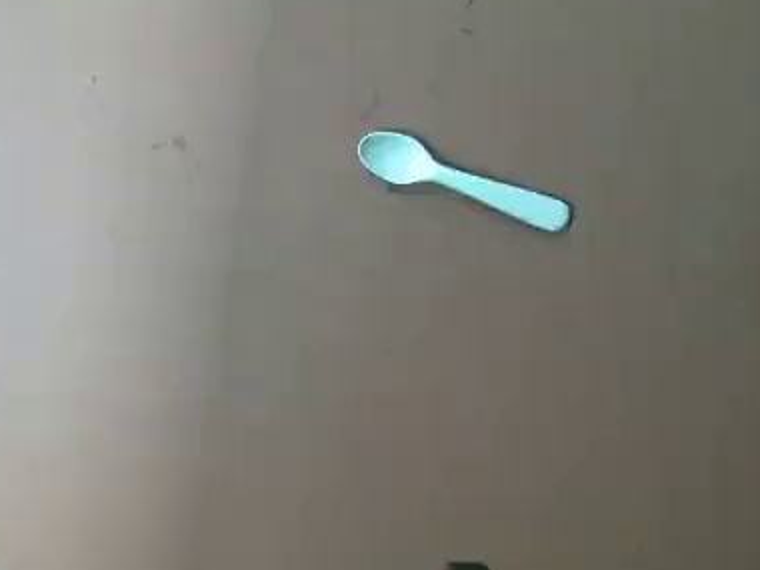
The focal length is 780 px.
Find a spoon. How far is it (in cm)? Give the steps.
Position in the image: (465, 185)
Endpoints: (359, 142), (565, 230)
Size in the image = √((565 - 359)² + (230 - 142)²) = 224 px
Real size ≈ 15.9 cm
Depth = focal length · real size / size in the image = 780 · 15.9 / 224 = 55.4 cm
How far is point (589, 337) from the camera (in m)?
0.57
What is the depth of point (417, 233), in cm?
55.6
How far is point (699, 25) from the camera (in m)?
0.52
